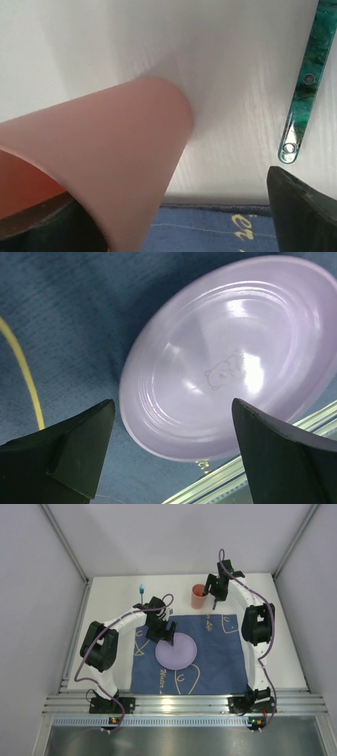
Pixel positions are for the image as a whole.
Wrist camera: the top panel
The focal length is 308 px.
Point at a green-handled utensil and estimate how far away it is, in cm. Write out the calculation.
Pixel: (314, 58)
Edge pixels: (306, 47), (329, 54)
Apparent size = √((329 − 306)² + (54 − 47)²) = 24 px
Actual size ≈ 1.2 cm
Distance = focal length × actual size / apparent size = 308 × 1.2 / 24 = 15.4 cm
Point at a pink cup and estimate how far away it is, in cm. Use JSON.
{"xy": [107, 144], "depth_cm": 12.3}
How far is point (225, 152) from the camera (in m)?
0.21
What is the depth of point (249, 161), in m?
0.21
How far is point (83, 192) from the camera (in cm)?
10.0
